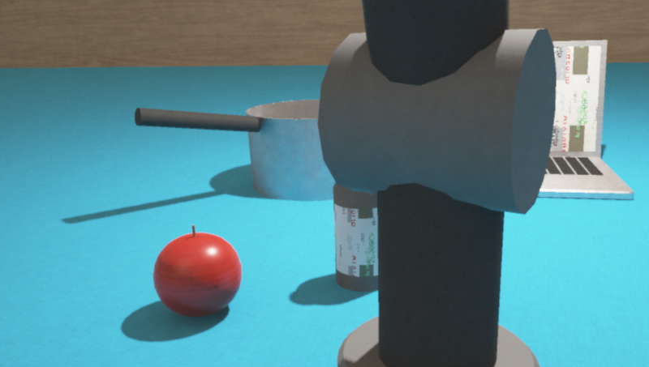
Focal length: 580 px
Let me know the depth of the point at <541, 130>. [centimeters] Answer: 31.3
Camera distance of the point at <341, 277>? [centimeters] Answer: 53.8
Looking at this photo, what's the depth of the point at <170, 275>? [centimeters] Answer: 46.3
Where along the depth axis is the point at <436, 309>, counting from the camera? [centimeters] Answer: 32.0
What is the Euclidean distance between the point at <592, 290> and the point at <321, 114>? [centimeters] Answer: 34.2
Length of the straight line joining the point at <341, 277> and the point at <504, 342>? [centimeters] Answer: 19.2
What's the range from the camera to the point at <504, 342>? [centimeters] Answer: 37.5
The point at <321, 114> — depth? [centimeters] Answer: 31.3
